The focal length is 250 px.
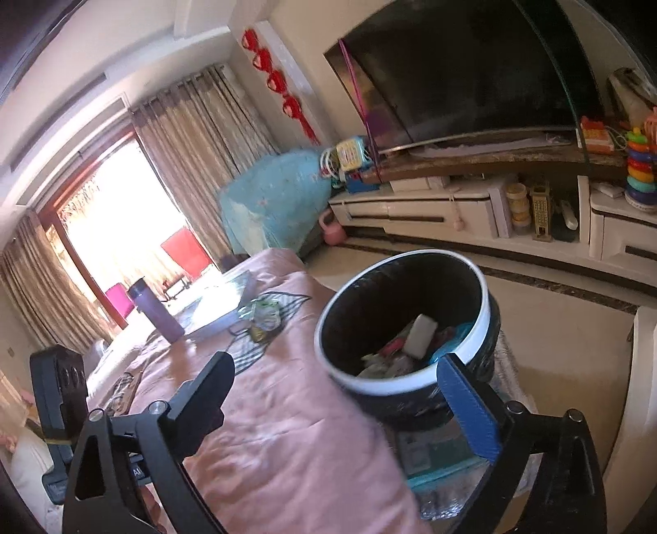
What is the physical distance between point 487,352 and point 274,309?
33.0 cm

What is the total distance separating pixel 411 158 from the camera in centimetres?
107.5

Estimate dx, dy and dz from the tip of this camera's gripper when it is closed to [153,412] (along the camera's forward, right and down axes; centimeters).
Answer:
(-7.0, -6.0, 0.6)

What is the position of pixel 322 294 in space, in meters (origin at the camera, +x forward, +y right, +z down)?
(0.434, -0.018, 0.022)

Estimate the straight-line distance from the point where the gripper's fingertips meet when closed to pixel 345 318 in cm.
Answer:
19.9

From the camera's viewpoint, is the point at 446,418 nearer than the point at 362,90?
Yes

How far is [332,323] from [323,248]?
156.6 centimetres

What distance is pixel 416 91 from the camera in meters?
0.834

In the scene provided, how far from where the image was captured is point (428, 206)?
1020 mm

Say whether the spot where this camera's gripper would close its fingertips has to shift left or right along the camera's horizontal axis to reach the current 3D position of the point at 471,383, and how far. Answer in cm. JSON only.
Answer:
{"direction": "right", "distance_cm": 5.2}

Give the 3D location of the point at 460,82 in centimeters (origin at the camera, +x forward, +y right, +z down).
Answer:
(65.1, 49.4, -76.8)

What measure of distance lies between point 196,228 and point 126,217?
1330 mm

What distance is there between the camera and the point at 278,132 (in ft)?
6.835

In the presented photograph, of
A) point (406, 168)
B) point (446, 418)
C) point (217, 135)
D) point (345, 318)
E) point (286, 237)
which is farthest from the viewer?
point (217, 135)

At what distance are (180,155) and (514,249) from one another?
2.579 meters

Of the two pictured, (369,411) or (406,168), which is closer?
(369,411)

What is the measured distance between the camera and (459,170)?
2.608 ft

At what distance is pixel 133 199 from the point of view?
2.237 metres

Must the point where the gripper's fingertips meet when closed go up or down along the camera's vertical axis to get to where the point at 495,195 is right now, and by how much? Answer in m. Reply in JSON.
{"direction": "up", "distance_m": 0.344}

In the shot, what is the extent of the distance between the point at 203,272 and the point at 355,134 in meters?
2.732

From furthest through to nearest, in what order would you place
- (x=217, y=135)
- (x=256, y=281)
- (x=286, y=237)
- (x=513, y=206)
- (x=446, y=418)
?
(x=217, y=135), (x=286, y=237), (x=513, y=206), (x=256, y=281), (x=446, y=418)

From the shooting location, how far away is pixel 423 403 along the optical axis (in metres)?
0.201

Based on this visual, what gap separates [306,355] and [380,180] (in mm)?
1073

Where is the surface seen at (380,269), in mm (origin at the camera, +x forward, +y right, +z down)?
(346, 66, -16)

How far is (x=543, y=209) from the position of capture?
0.640 meters

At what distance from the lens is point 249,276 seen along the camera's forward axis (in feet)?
1.892

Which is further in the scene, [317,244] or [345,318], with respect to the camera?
[317,244]
